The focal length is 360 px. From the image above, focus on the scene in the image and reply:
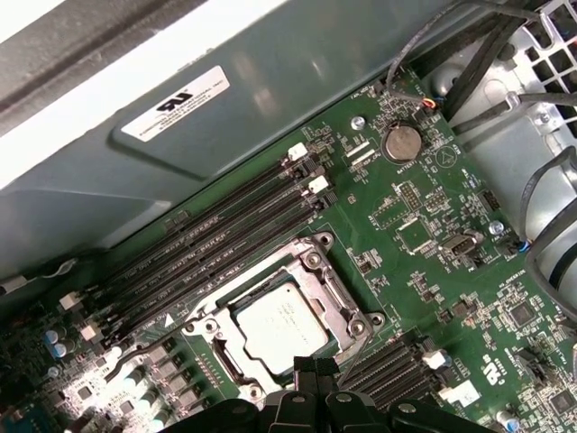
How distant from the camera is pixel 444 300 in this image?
20.8 centimetres

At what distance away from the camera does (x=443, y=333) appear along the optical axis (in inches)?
8.19

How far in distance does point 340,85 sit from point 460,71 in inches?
3.50

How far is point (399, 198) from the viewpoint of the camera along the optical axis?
20.6 cm

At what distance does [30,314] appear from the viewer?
0.682 ft

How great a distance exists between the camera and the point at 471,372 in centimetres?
20.9

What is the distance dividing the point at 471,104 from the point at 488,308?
0.125 metres

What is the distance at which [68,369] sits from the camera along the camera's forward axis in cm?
20.9

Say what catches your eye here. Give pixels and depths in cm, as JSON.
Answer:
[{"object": "green motherboard", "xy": [424, 234], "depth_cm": 20.7}, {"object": "cpu cover", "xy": [334, 291], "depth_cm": 20.1}]

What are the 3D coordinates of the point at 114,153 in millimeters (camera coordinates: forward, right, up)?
(101, -49, 19)

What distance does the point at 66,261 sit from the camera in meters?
0.184

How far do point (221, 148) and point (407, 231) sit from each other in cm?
11.6

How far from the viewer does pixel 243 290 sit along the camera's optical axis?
0.206 m

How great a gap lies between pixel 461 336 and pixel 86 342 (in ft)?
0.725

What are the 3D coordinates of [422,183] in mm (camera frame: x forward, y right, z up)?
(206, 77, 22)
